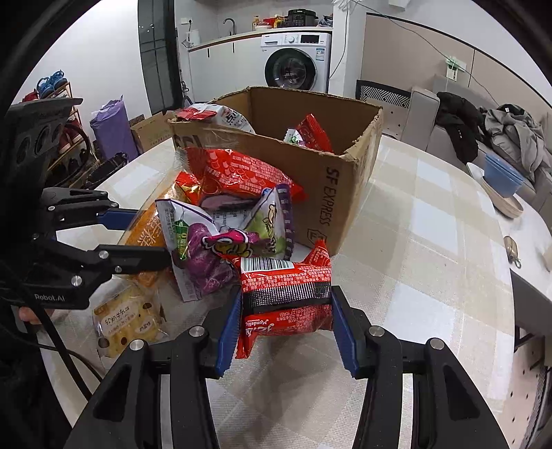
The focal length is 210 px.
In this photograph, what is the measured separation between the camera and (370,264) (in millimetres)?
190

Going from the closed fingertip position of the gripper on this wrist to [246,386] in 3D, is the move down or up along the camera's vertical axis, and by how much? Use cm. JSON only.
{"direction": "down", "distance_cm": 6.8}

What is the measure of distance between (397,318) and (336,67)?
1889mm

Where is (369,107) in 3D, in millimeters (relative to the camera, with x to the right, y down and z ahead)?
(104, -164, 211)

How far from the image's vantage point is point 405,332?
14.5 cm

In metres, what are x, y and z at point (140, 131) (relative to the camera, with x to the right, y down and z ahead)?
(-1.040, -0.770, 1.102)

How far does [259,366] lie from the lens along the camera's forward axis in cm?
13.2

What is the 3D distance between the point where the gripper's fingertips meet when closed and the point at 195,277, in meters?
0.067

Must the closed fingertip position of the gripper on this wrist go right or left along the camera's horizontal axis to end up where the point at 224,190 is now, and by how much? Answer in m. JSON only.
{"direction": "left", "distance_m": 0.034}

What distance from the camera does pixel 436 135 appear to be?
40.25 inches

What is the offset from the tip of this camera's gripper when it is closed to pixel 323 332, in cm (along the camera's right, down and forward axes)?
(2.8, 3.5, 2.1)

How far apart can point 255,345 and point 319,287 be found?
0.073 metres

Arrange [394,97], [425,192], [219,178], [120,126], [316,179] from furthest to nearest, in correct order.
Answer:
[394,97], [120,126], [425,192], [316,179], [219,178]

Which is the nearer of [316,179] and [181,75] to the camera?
[316,179]

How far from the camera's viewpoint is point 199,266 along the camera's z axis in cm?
13.2

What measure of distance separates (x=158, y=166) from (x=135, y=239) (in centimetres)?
26.1

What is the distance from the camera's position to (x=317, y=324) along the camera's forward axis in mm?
113

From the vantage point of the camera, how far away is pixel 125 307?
0.447ft

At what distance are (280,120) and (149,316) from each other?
0.301m

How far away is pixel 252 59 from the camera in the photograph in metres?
1.515

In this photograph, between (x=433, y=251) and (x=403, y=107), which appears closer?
(x=433, y=251)

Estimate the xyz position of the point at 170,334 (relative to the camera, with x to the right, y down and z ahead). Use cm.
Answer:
(-9.4, 7.8, 14.2)

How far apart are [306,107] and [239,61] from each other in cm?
219.1

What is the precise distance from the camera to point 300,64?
137.6 cm

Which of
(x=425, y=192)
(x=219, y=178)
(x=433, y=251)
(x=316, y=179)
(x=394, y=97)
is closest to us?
(x=219, y=178)

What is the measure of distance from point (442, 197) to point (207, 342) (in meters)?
0.364
